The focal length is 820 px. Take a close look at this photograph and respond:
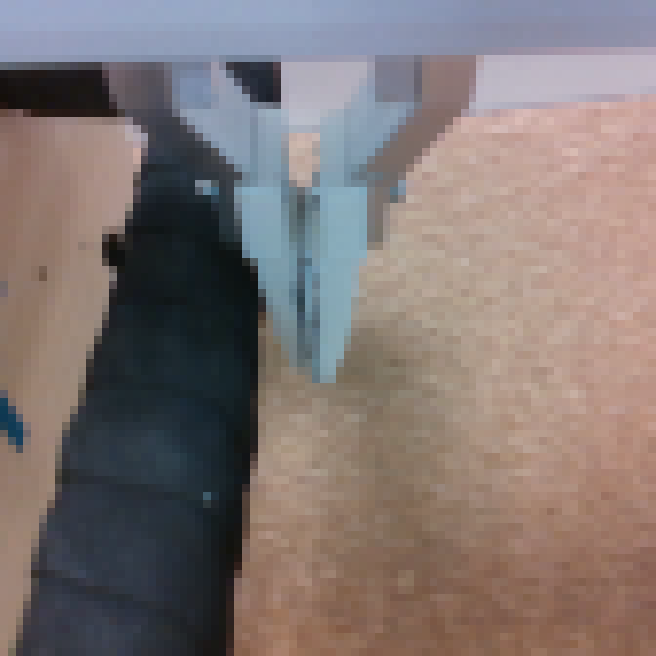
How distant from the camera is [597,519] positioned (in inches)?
11.03

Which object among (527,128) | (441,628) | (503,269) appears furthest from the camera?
(527,128)

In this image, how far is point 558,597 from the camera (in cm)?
26.4

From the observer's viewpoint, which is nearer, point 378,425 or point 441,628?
point 441,628

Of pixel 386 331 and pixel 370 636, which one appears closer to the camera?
pixel 370 636

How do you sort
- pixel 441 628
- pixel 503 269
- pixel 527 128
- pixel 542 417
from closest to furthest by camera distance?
pixel 441 628 → pixel 542 417 → pixel 503 269 → pixel 527 128

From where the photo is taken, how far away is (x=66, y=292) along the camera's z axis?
37.8 centimetres

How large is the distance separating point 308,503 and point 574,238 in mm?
173

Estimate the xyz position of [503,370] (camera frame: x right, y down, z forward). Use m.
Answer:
(0.067, 0.017, 0.327)

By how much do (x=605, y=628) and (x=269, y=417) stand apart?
0.141 meters

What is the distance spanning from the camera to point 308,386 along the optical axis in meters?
0.333

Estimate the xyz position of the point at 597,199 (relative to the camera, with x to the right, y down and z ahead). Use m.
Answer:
(0.122, -0.061, 0.385)

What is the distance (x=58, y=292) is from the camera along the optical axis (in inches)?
14.89

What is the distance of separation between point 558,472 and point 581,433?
0.019m

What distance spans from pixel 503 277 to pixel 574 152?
0.302ft

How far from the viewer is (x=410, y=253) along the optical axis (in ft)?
1.235

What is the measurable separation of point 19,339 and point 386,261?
0.166 meters

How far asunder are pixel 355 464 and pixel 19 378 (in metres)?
0.150

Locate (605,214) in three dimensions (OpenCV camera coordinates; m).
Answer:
(0.123, -0.053, 0.378)

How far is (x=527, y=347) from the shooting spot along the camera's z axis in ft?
1.093

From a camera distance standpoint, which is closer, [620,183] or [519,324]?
[519,324]

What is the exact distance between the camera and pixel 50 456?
1.056ft

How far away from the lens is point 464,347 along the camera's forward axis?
33.7 cm
